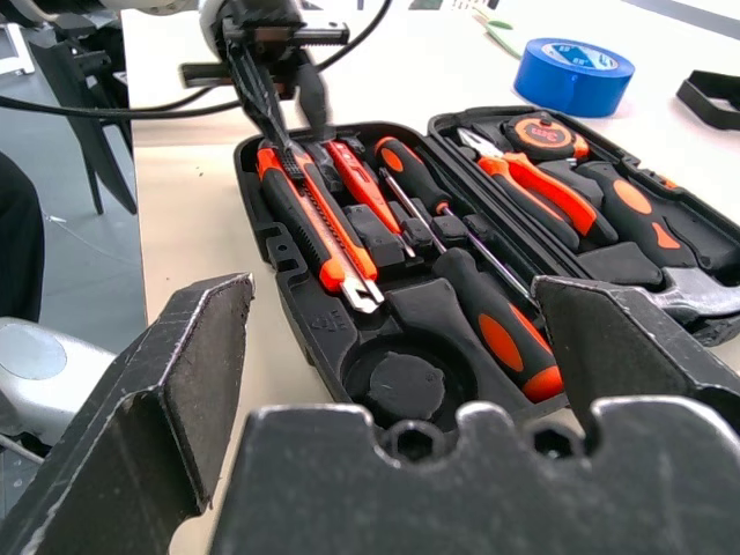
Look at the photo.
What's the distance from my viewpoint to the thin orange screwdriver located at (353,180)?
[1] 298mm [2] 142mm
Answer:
1
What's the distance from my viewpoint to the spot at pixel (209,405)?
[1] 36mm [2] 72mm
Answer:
2
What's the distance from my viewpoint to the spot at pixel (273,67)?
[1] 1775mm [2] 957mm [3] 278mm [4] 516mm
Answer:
3
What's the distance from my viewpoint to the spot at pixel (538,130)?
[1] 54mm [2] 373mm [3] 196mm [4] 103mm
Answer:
2
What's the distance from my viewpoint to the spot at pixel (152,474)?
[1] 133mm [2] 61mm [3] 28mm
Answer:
2
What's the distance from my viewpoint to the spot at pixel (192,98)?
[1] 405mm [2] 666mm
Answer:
1
